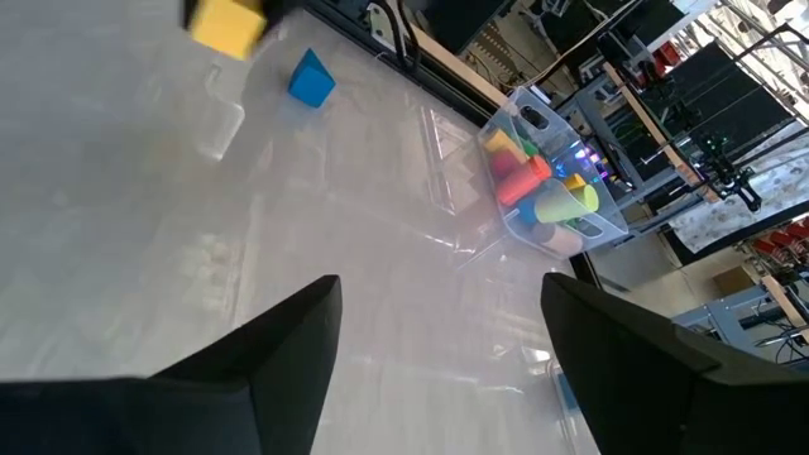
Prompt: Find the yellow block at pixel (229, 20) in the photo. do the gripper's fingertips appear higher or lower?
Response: lower

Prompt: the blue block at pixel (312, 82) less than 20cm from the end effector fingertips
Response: no

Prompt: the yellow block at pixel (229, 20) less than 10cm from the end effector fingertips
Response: no

